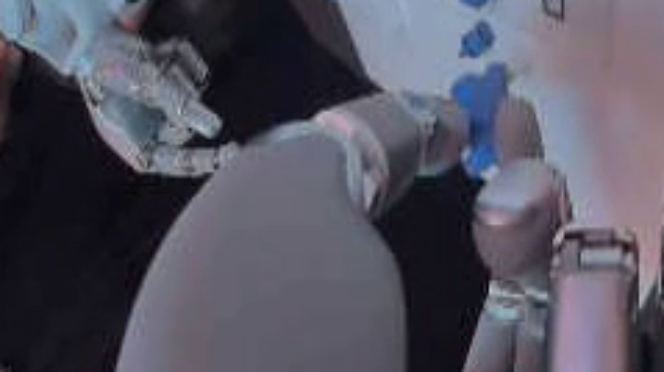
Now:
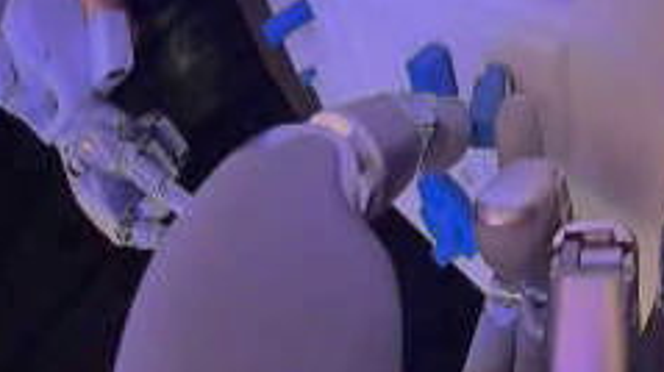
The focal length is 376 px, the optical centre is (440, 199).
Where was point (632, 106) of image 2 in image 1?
out of view
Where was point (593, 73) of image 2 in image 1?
out of view
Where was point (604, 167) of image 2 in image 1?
[649, 57]
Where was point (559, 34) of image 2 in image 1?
out of view
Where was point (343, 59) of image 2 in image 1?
out of view
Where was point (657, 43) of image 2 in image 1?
out of view
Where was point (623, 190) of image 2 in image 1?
out of view
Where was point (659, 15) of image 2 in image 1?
out of view
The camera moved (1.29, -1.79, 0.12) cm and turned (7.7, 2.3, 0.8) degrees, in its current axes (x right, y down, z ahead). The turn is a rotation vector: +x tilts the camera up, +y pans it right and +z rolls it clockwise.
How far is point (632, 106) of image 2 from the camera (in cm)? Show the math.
Match in image 1: out of view, so can't triangulate
Depth ≈ 11.3 cm
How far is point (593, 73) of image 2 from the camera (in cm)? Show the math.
Match in image 1: out of view, so can't triangulate
Depth ≈ 11.9 cm
